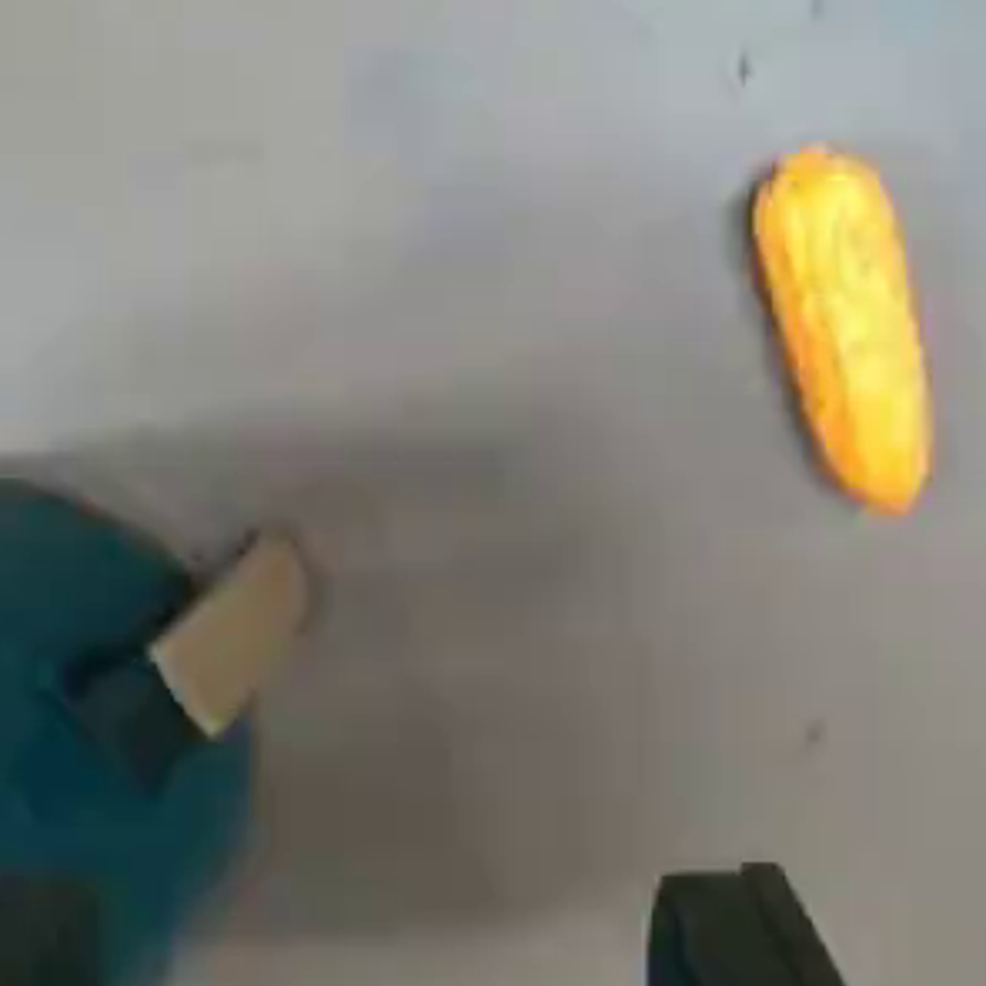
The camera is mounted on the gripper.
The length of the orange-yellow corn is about 137 millimetres.
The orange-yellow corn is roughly 46 millimetres across.
